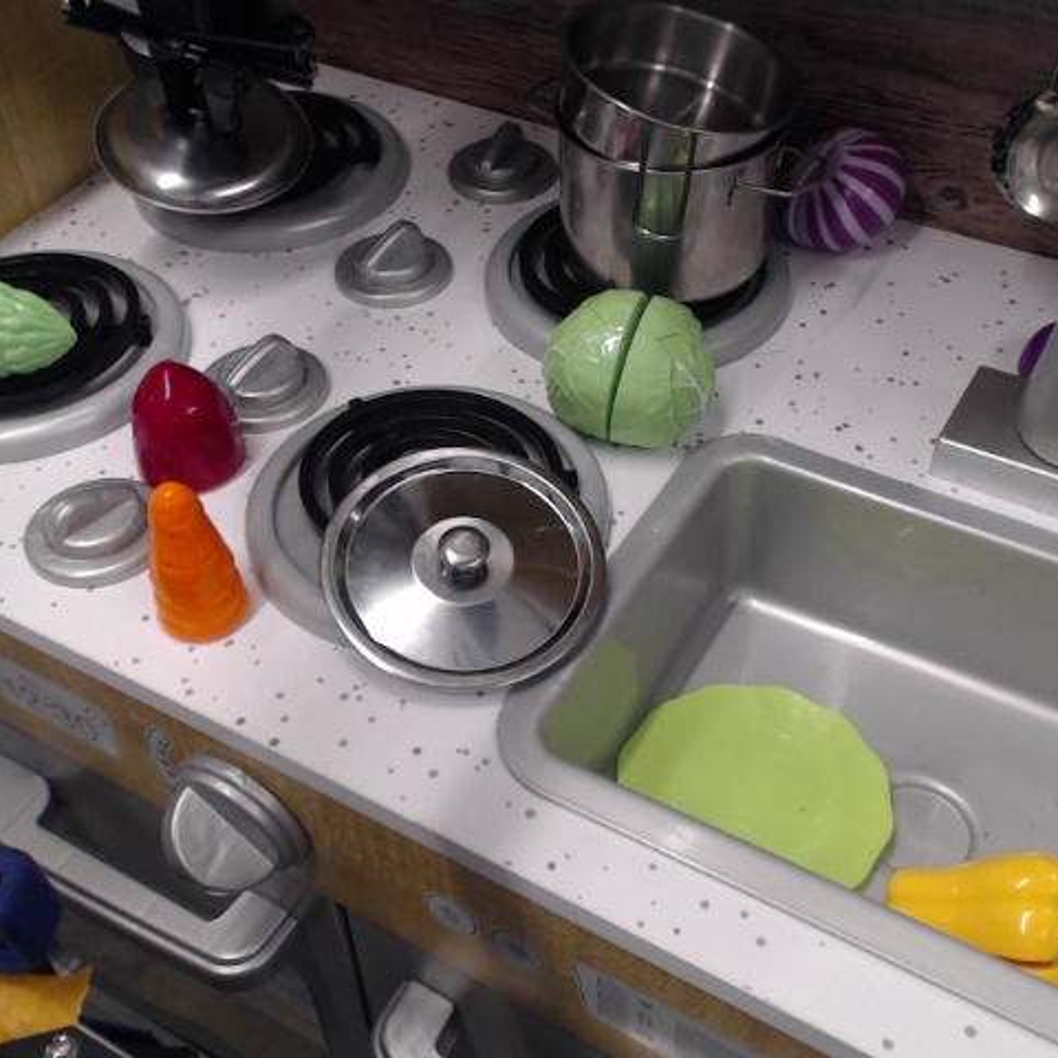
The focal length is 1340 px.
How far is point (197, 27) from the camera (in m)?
0.512
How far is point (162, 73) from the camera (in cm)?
54.7
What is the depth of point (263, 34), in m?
0.518
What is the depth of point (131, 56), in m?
0.534
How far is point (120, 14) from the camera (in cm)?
53.3
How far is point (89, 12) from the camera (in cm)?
53.1
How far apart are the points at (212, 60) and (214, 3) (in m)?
0.027
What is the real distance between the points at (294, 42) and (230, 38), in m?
0.024
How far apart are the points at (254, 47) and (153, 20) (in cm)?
4.1
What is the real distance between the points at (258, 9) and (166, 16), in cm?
3.5
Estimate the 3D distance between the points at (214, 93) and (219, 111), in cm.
1.3
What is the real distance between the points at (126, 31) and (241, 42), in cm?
4.9
